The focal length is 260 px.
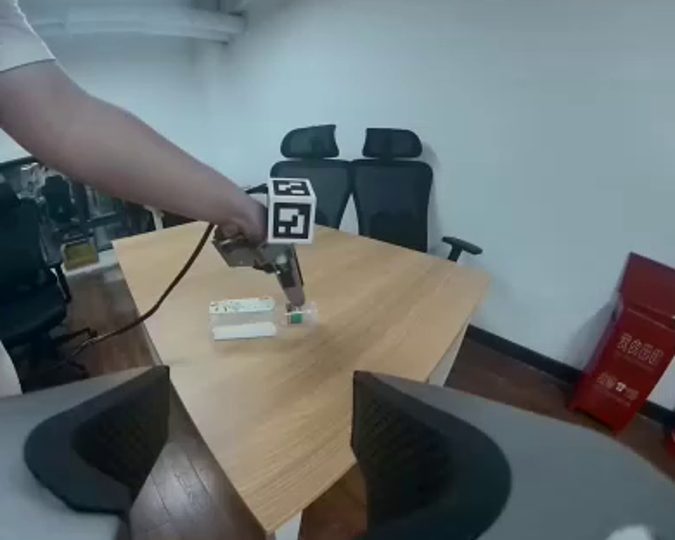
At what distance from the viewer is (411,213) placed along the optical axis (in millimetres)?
1332

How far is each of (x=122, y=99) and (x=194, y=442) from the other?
2.842m

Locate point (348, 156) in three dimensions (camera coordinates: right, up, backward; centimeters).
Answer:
(9.1, 70.4, -158.0)

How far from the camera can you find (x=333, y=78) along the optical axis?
1430mm

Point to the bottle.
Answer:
[241, 317]

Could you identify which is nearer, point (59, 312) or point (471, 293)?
point (471, 293)

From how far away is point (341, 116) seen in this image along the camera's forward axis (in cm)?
150.3

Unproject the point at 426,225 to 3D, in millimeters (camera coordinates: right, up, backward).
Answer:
(468, 223, -1377)

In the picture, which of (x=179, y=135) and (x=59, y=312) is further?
(x=179, y=135)

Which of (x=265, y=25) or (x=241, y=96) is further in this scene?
(x=241, y=96)

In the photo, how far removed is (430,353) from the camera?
15.72 inches

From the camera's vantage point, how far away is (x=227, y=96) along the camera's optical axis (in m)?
2.126

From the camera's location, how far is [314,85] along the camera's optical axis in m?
1.529

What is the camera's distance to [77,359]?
91.7 centimetres

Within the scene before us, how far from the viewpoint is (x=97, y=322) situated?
120.1cm

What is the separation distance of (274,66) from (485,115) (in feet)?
5.103

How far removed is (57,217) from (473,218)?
3.245 meters

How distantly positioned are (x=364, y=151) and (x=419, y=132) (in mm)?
338
